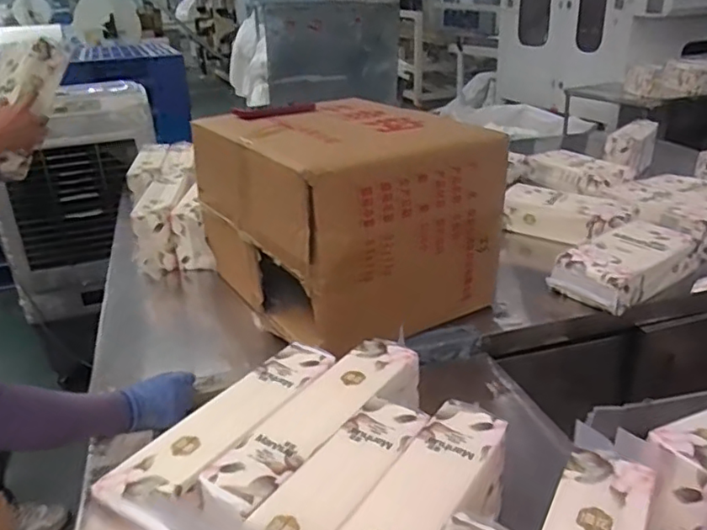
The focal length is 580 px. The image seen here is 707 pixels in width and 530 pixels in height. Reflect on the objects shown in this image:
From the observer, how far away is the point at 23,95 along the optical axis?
4.213 ft

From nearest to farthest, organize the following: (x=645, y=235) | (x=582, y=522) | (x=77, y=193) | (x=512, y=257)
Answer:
(x=582, y=522) < (x=645, y=235) < (x=512, y=257) < (x=77, y=193)

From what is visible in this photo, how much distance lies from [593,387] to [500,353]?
266mm

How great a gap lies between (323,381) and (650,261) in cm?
75.5

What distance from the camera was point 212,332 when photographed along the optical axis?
140.8cm

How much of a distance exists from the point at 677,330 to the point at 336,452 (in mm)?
915

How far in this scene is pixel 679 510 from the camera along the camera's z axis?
2.019ft

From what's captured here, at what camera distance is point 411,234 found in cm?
98.9

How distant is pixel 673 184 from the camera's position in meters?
1.610

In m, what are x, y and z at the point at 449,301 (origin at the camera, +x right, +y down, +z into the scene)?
(0.185, 0.070, 1.112)

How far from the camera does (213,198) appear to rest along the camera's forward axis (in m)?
1.257

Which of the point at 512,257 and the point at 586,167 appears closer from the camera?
the point at 512,257

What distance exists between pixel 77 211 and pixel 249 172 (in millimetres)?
1289

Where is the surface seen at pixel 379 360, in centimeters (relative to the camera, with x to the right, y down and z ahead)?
(3.6, 13.5, 82.0)

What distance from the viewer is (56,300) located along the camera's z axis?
6.909ft

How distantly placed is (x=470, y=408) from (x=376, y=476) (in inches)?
6.43

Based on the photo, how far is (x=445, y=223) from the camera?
1.029 meters

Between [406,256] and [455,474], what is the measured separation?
0.444m

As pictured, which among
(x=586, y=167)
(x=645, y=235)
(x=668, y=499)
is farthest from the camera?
(x=586, y=167)

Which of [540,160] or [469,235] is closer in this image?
[469,235]

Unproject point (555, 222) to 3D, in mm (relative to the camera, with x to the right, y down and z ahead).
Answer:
(514, -108, 1473)

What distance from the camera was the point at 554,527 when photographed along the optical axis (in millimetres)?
562
